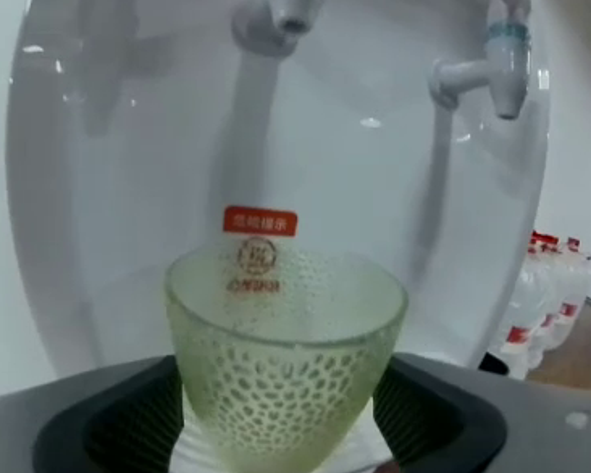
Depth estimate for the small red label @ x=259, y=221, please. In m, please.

0.129

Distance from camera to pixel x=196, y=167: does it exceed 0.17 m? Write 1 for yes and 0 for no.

0

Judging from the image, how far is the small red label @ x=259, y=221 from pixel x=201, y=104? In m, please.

0.068

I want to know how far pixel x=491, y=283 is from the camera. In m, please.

0.198

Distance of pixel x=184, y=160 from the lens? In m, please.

0.112

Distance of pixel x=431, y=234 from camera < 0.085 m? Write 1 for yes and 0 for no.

0

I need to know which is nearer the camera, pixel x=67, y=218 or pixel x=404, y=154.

pixel x=67, y=218

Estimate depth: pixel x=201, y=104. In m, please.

0.107

